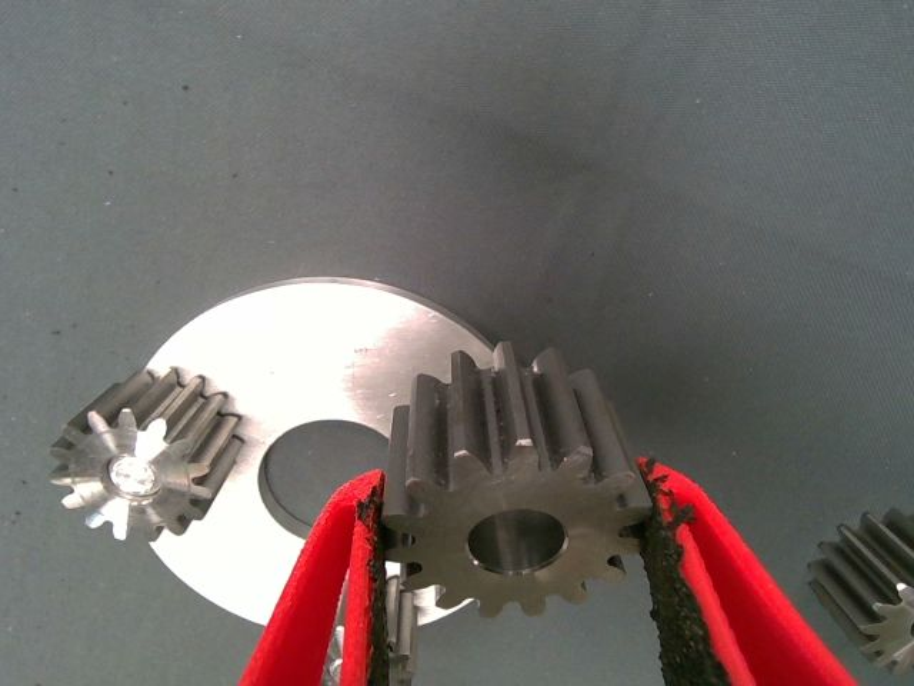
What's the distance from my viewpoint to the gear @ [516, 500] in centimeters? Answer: The depth is 8 cm.
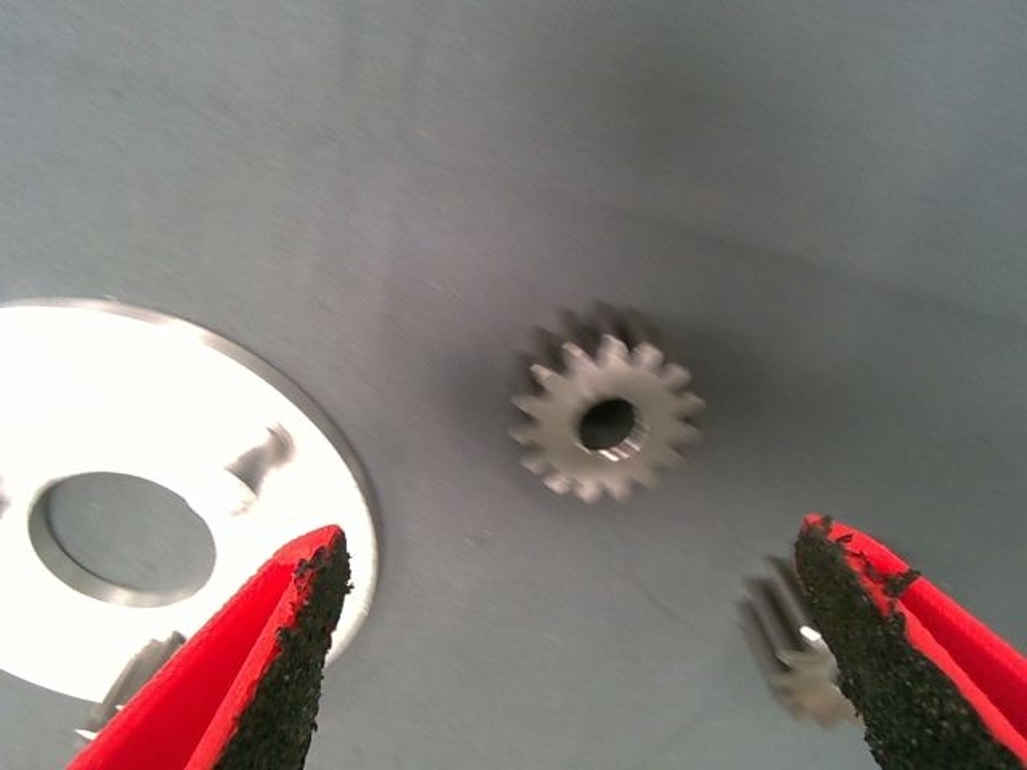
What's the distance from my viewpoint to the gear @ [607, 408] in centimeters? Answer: The depth is 15 cm.
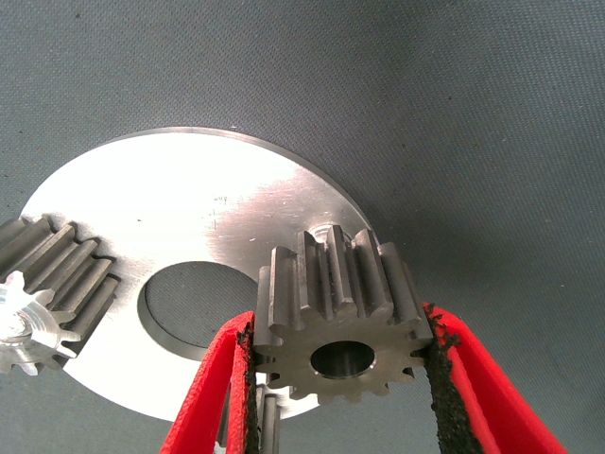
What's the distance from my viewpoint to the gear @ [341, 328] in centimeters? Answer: The depth is 8 cm.
